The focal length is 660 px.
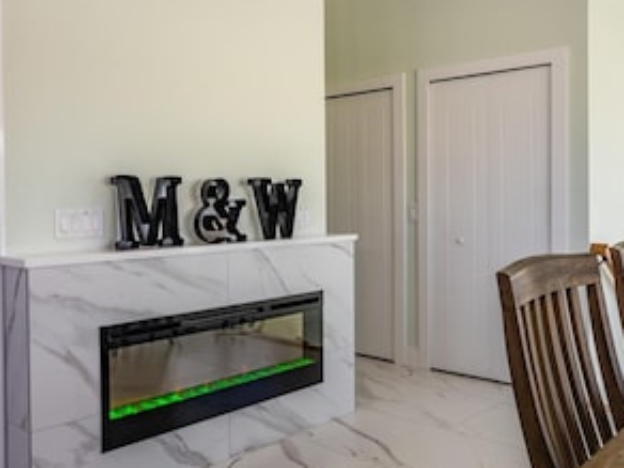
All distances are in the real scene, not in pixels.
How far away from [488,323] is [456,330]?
0.83 ft

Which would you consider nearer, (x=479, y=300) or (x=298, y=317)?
(x=298, y=317)

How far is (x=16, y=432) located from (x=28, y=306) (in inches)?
19.4

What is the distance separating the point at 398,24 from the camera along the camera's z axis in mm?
4623

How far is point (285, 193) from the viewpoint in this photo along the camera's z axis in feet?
11.2

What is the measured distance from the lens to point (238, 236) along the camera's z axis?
3.22 meters

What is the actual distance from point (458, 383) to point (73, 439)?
2.54 m

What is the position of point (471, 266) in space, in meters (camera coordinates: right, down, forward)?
(1.06, 0.21, 4.39)

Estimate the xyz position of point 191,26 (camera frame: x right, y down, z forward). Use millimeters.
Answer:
(-562, -975, 3066)

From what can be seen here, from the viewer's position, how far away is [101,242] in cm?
281

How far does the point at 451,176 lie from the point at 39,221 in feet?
9.02

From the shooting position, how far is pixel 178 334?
285 cm

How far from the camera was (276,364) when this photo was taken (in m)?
3.33

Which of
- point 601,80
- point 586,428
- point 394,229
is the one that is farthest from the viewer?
point 394,229

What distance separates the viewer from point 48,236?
2646 millimetres

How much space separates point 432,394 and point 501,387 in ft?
1.51

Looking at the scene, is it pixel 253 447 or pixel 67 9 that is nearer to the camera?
pixel 67 9

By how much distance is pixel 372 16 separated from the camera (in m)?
4.78

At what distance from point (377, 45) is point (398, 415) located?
262cm

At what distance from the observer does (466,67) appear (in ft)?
14.0

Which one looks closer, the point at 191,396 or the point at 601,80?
the point at 191,396

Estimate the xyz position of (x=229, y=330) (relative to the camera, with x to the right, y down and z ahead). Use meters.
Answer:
(-0.37, 0.44, 3.07)

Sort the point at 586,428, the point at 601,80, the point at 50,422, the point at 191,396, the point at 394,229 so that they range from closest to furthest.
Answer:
the point at 586,428 < the point at 50,422 < the point at 191,396 < the point at 601,80 < the point at 394,229
